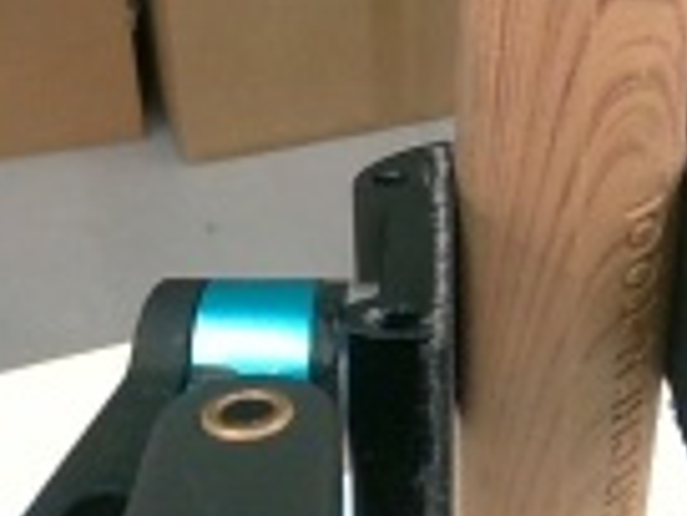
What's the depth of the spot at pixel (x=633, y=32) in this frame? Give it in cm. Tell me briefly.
Around 8.7 cm.
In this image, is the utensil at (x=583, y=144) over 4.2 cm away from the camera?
yes
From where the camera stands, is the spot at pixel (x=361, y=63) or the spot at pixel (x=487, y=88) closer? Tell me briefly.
The spot at pixel (x=487, y=88) is closer.
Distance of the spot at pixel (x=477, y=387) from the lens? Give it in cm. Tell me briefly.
About 10.9 cm.
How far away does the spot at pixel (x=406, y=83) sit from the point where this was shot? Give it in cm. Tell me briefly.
204.4 cm from the camera.
